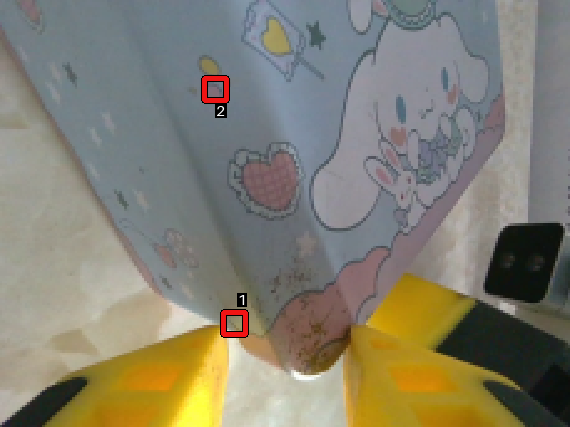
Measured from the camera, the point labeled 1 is 8.9 centimetres away.
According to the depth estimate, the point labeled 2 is 6.5 centimetres from the camera.
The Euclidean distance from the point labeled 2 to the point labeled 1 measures 5.6 centimetres.
